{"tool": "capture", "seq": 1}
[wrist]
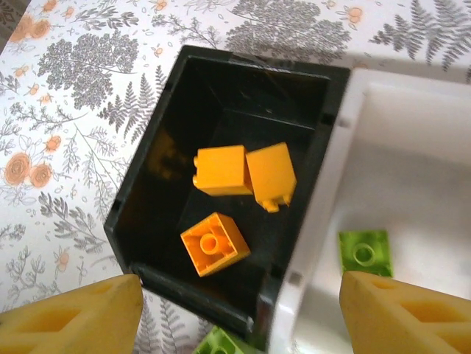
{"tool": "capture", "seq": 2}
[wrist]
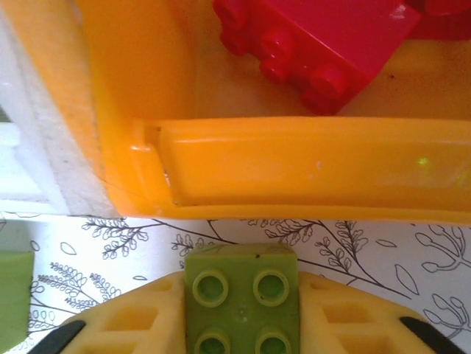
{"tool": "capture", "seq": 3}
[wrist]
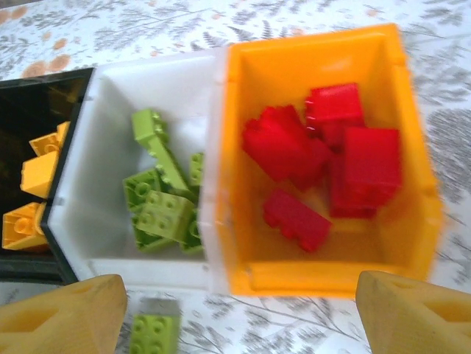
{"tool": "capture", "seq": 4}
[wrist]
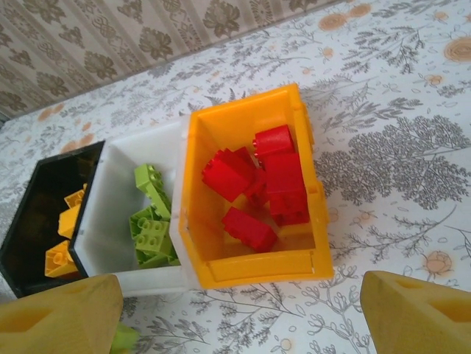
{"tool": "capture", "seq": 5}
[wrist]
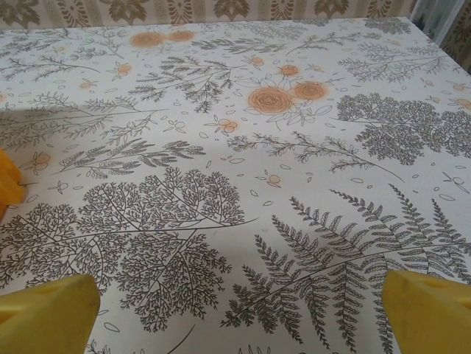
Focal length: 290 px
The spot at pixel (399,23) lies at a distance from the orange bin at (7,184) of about 455 mm.
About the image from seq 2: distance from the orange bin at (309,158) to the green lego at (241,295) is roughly 45 mm
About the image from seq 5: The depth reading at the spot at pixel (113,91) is 272 mm.
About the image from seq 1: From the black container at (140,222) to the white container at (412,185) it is 201 mm.
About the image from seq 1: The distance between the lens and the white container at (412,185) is 211 mm.
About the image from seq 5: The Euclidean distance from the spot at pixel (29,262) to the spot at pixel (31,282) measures 13 mm.
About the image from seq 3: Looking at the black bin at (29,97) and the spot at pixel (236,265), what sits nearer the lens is the spot at pixel (236,265).
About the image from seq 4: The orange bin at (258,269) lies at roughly 248 mm from the camera.
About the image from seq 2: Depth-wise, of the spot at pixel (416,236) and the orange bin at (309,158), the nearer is the orange bin at (309,158).
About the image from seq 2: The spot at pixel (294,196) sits 63 mm from the camera.
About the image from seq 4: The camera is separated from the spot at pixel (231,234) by 296 mm.
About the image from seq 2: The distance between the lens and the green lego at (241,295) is 79 mm.
